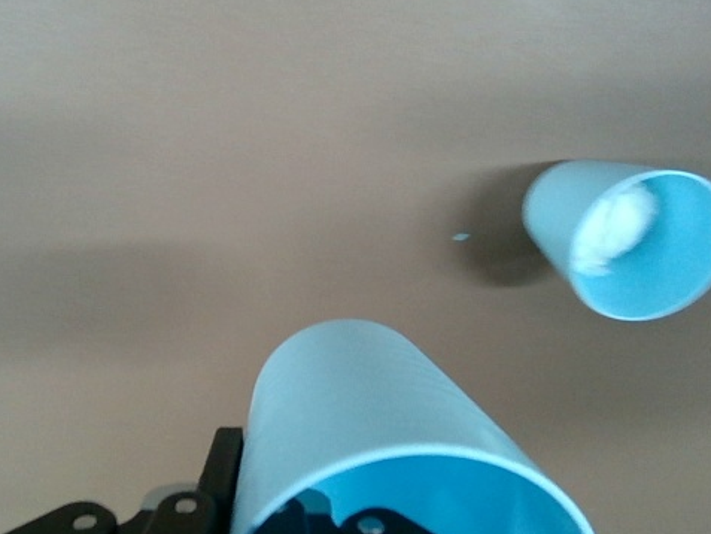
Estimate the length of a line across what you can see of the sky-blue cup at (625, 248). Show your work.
Actual size ≈ 8.0 cm
Opposite edges: (617, 317), (636, 166)
Size in the image = √((636 − 617)² + (317 − 166)²) = 152 px
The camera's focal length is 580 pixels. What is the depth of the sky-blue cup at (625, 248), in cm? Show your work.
Depth = focal length × actual size ÷ size in the image = 580 × 8.0 ÷ 152 = 30.5 cm
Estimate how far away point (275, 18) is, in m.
0.31
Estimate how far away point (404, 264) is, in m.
0.37
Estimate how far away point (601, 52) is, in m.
0.32
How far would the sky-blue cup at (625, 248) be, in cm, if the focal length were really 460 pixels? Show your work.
Depth = focal length × actual size ÷ size in the image = 460 × 8.0 ÷ 152 = 24.2 cm
